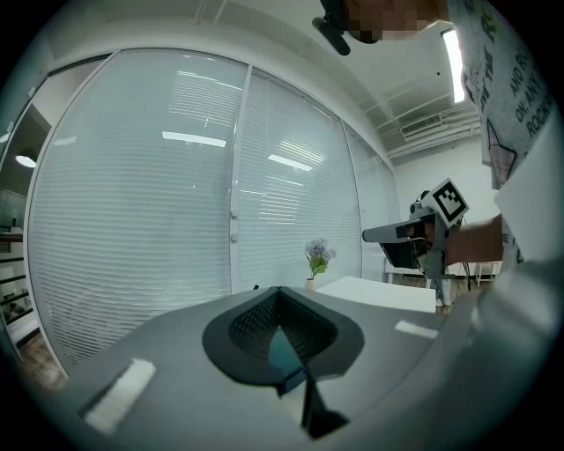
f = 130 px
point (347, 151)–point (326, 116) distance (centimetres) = 42.7
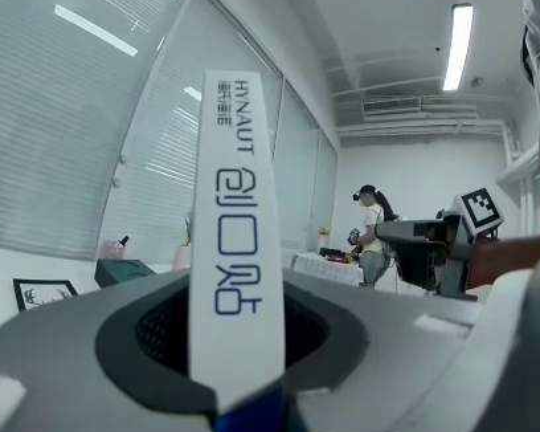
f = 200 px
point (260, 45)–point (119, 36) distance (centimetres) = 111.5
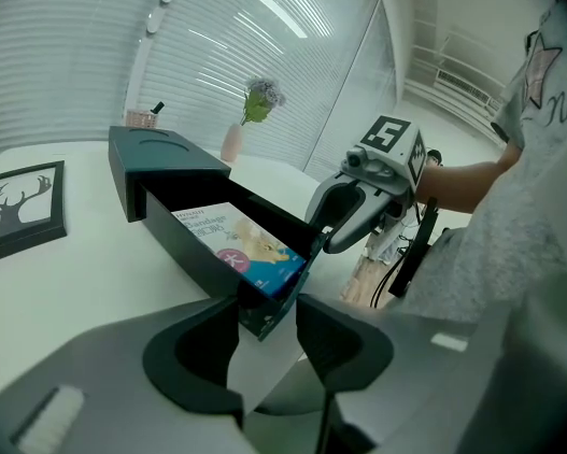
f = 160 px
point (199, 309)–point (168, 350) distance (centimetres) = 2.9
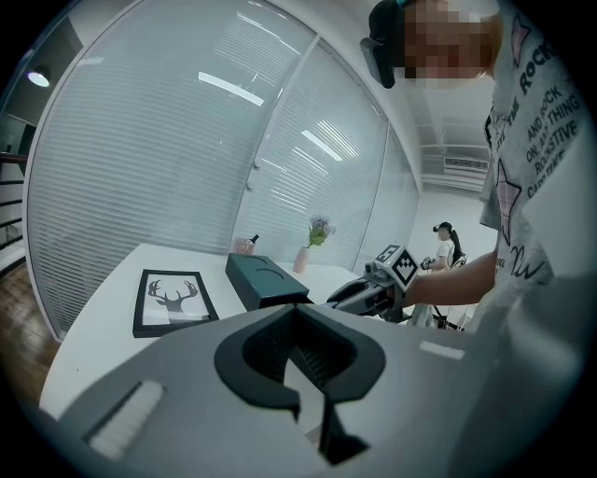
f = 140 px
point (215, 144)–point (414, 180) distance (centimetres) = 293.0
